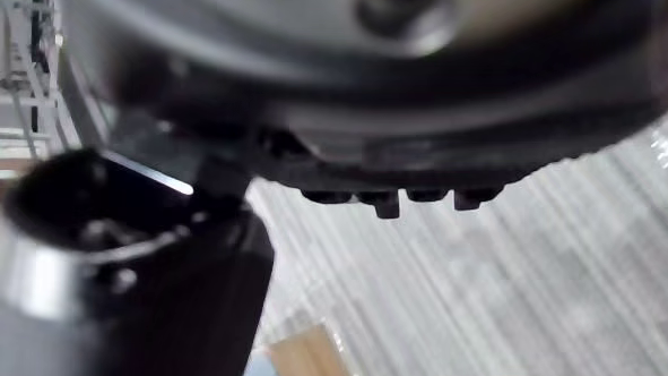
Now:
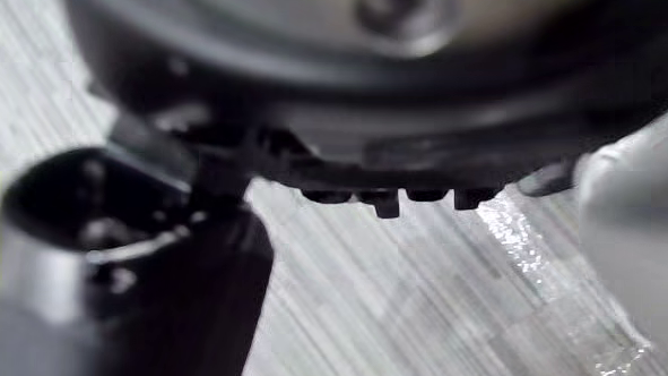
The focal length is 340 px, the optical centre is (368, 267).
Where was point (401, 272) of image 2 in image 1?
[571, 229]
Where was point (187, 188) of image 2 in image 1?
moved
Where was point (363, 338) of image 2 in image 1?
[505, 296]
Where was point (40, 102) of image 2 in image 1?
hidden
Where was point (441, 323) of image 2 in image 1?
[610, 293]
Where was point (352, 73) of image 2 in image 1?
moved
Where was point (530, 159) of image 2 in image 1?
on the gripper
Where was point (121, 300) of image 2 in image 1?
on the gripper
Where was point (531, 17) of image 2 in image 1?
on the gripper
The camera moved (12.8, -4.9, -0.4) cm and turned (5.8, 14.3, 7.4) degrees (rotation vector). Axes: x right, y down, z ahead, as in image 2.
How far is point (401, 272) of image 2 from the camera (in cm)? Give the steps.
Match in image 1: (571, 229)
Lens distortion: small
With the camera's turn undone = (571, 229) rotated by (-5.8, -14.3, -7.4) degrees = (464, 248)
Shift in x = 464 - 401 = 63 px
Pixels from centre = 464 - 368 = 96 px
Depth = (focal length · move right - pixels from centre · move ahead) / shift = (340 · 12.8 - 96 · (-0.4)) / 63 = (4352 - (-38.4)) / 63 = 4390.4 / 63 = 69.7 cm
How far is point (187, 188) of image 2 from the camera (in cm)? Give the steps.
Match in image 1: it moved, so can't triangulate
Depth ≈ 5.9 cm
